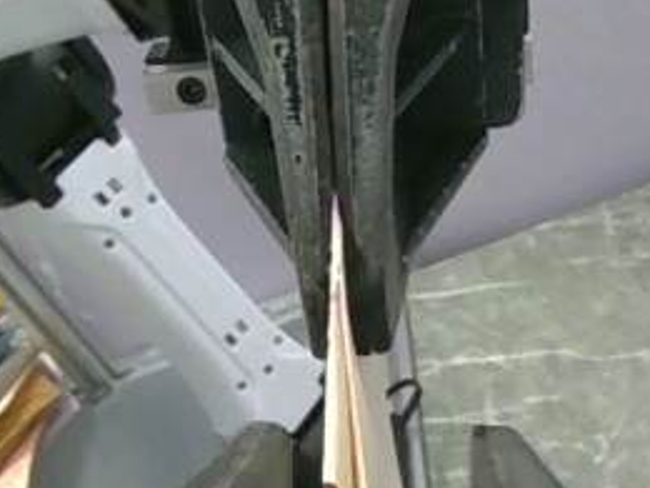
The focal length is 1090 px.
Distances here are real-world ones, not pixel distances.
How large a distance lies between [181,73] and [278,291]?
2.491ft

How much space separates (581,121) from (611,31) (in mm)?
79

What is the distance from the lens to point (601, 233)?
2.850ft

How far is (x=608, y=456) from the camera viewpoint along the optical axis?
0.702 m

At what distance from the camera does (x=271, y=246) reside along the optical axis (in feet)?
3.122

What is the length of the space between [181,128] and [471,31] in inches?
27.05

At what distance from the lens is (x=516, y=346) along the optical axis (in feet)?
2.673

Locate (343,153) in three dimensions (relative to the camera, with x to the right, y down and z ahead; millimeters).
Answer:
(3, -13, 161)

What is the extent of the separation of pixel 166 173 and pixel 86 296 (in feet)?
0.501

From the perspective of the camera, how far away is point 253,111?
0.211 m

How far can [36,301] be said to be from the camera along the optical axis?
955mm

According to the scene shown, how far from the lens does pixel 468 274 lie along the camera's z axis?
0.905 m

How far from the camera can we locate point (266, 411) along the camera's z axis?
61.5cm

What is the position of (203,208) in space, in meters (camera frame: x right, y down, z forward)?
(-0.099, -0.028, 0.926)

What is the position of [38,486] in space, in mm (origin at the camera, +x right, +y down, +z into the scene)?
(-241, 207, 935)

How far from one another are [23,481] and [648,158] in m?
0.570

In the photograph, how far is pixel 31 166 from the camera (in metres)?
0.542
